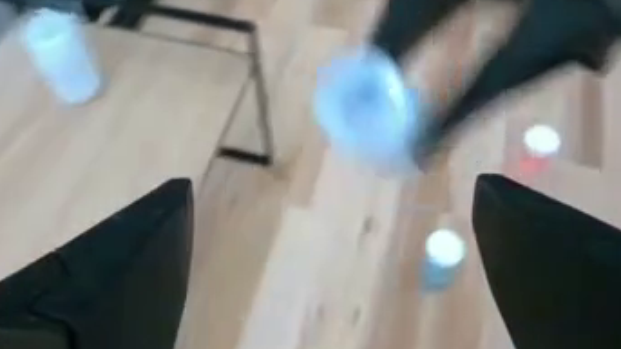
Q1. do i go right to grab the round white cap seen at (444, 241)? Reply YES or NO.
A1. YES

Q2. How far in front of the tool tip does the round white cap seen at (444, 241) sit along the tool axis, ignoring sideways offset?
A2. roughly 27.0cm

